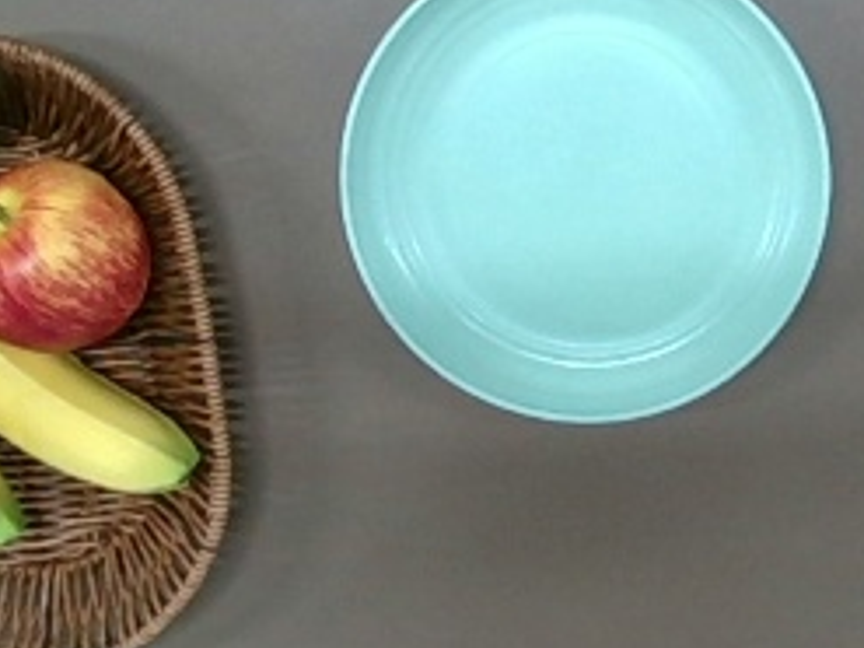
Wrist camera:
[request] Scanning this image right to left, as in Arabic, would you reach the wicker basket near (99, 576) before or after the centre?
1) after
2) before
[reply] 1
[request] Where would you grab the mint-green plate near (589, 176), its left or right side, to pull it in toward the middle of the image?
1) right
2) left
[reply] 2
